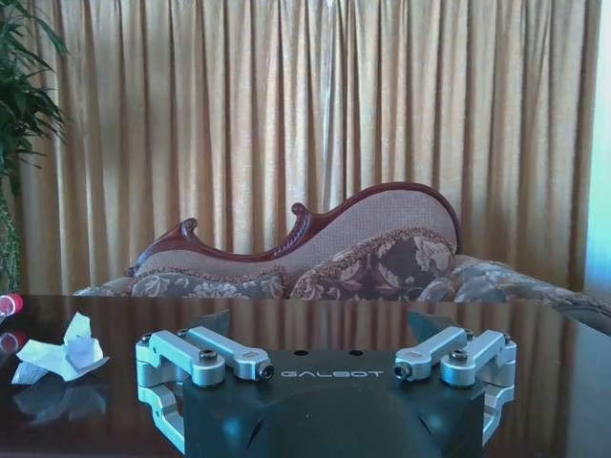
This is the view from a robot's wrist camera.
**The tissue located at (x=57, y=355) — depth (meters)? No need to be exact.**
0.4m

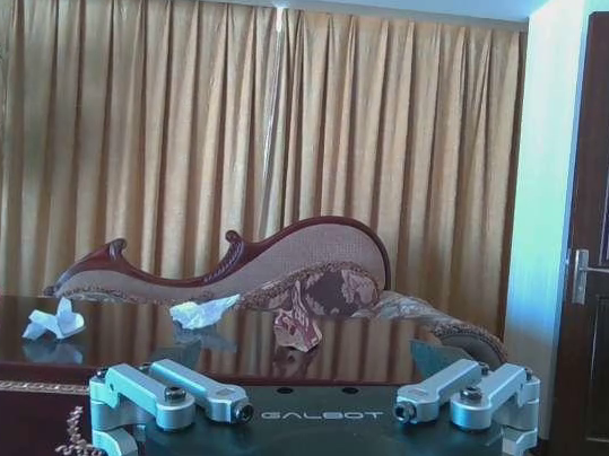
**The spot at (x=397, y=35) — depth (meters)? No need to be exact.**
2.9m

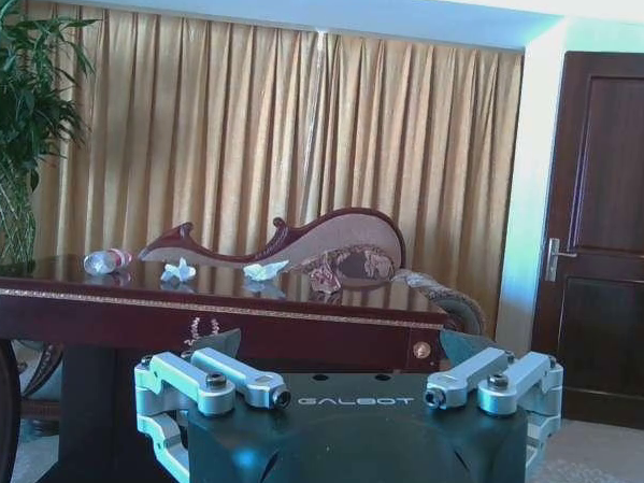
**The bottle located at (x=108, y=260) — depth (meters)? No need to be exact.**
1.1m

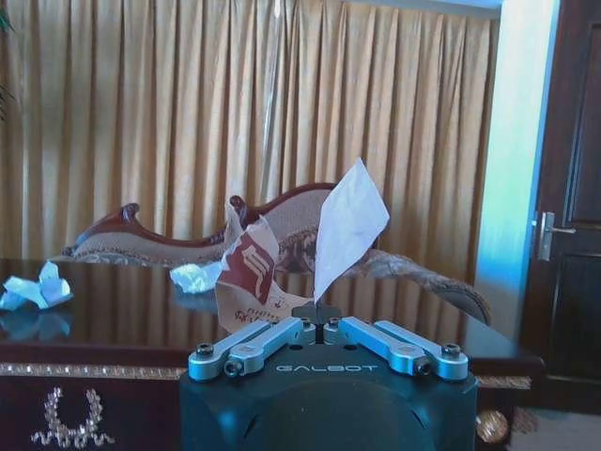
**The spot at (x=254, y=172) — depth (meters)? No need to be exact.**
2.5m

